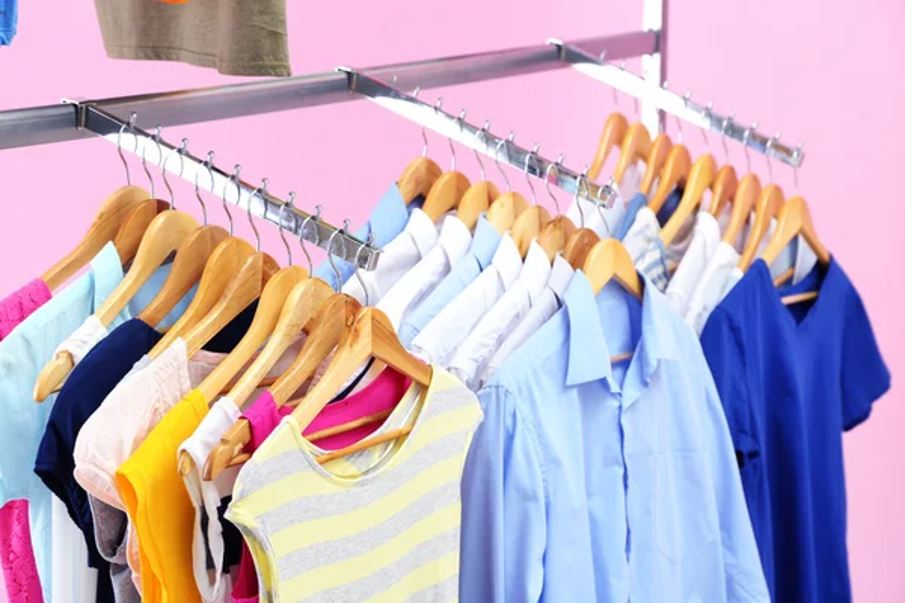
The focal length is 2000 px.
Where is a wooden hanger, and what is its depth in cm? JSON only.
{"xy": [251, 338], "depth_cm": 226.4}
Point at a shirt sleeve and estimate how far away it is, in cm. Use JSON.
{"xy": [730, 382], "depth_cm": 276.4}
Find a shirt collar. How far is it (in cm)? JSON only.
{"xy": [595, 333], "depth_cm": 250.2}
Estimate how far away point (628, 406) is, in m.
2.586
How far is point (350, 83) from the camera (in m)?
2.762
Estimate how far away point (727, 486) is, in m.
2.715
